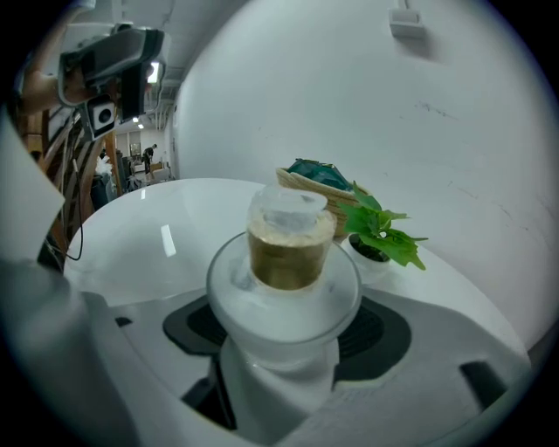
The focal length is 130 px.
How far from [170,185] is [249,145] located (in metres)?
0.396

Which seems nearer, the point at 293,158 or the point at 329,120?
the point at 329,120

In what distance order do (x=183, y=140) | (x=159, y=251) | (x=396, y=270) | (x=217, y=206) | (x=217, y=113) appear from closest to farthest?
1. (x=159, y=251)
2. (x=396, y=270)
3. (x=217, y=206)
4. (x=217, y=113)
5. (x=183, y=140)

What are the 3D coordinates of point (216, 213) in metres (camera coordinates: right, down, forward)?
(-0.146, -0.016, 0.281)

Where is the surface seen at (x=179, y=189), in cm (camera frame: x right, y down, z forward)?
(-33.9, -10.6, 37.4)

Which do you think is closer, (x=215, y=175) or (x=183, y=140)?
(x=215, y=175)

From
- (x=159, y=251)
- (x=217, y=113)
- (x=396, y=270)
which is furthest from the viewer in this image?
(x=217, y=113)

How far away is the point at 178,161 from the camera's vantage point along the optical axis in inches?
84.28

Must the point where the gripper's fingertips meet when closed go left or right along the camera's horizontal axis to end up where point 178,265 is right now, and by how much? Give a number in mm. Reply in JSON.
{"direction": "left", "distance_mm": 136}

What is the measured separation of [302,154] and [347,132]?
6.30 inches

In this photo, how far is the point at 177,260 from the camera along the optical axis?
160mm

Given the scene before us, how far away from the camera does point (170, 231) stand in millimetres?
204

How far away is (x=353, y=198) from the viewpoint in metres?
0.181

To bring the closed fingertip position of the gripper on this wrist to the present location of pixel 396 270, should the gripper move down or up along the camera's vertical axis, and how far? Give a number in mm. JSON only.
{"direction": "down", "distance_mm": 38}

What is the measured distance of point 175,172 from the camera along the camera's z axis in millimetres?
2632

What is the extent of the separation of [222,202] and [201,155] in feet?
3.690

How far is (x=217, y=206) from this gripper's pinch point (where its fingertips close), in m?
0.270

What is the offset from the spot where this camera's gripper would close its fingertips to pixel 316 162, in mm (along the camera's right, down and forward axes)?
(84, -179, 161)

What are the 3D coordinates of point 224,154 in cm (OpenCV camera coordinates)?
(-36.1, -42.5, 76.6)

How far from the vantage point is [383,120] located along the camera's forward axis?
0.226 metres

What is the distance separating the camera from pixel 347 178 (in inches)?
13.39

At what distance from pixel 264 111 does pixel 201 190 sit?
42.6cm

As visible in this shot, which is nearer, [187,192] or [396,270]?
[396,270]

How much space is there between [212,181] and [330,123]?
18.26 inches

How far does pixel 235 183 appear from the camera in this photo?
0.484 metres

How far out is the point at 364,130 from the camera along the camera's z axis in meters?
0.267

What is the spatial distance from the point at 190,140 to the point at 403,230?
80.17 inches
